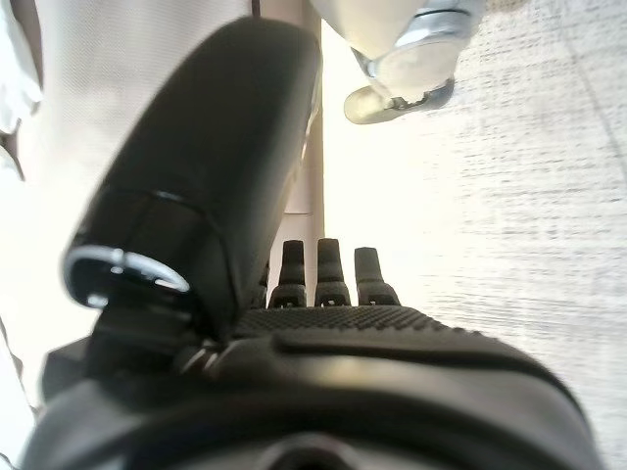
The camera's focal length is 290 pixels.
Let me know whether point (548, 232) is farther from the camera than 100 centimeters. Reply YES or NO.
NO
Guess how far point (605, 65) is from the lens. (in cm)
around 43.3 centimeters
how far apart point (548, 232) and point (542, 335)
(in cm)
around 18.7 centimeters
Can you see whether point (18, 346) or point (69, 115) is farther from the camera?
point (18, 346)
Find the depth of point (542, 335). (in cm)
around 52.7 centimeters
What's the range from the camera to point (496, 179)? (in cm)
around 51.8 centimeters
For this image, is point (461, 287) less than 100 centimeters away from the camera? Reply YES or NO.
YES
